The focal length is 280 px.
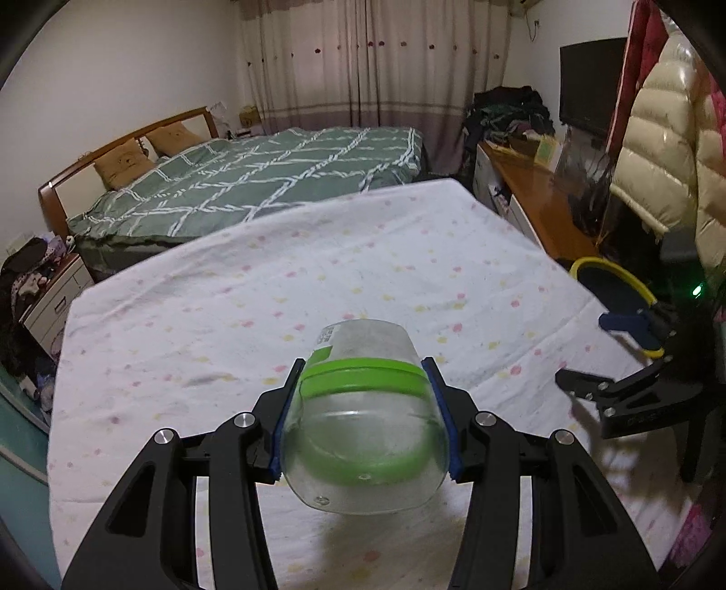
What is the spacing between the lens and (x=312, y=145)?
153.1 cm

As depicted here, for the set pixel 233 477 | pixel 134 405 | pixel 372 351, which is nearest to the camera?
pixel 233 477

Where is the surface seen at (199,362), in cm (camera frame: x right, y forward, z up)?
(-13.7, 20.5, -5.4)

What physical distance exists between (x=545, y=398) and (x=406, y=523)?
134 mm

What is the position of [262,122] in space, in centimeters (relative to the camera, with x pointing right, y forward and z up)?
(-114.8, 266.6, 208.3)

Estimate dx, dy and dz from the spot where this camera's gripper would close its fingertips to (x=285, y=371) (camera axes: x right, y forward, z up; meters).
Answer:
(-0.057, 0.070, -0.020)

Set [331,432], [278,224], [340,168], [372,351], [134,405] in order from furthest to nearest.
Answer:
[340,168] > [278,224] > [134,405] > [372,351] > [331,432]

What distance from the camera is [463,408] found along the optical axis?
80 millimetres

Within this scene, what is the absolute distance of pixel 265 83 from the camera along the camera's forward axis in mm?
2335

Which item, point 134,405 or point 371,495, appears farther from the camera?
point 134,405

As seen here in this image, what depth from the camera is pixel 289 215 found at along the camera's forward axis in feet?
1.113

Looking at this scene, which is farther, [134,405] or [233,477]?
[134,405]

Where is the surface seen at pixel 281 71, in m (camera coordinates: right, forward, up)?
(-0.873, 2.234, 2.515)

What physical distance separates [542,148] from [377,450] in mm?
1901

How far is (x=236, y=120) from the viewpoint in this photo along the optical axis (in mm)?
2605

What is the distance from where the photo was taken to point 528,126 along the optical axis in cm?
147.4

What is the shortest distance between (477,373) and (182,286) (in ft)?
1.021

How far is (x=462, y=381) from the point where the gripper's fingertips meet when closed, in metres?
0.097

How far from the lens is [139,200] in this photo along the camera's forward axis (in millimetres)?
1206

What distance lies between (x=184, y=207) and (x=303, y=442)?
123.2 centimetres

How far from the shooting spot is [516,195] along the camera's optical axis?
930mm

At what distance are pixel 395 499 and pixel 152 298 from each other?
1.061 feet

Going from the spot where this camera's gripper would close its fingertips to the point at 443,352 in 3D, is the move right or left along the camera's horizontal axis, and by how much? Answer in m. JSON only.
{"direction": "right", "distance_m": 0.065}

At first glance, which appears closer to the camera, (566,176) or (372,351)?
(372,351)

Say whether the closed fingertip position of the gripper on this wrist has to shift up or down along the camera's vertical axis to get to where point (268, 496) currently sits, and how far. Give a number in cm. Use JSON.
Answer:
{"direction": "down", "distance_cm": 8.5}

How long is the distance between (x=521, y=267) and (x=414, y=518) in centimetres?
27.6

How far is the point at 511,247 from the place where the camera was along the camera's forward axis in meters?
0.311
